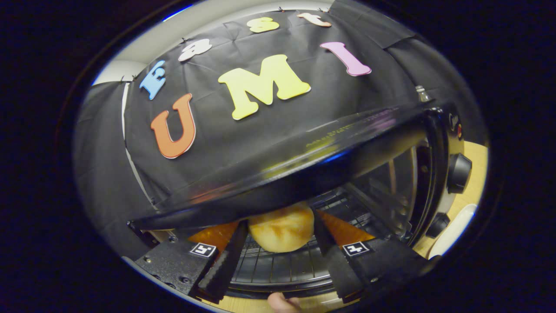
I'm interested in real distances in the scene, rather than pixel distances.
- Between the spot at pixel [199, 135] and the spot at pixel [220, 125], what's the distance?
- about 10.9 centimetres
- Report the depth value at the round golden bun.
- about 10.5 centimetres
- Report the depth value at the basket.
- can't see any basket
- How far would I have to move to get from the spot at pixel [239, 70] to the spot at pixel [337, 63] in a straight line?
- about 46.9 centimetres
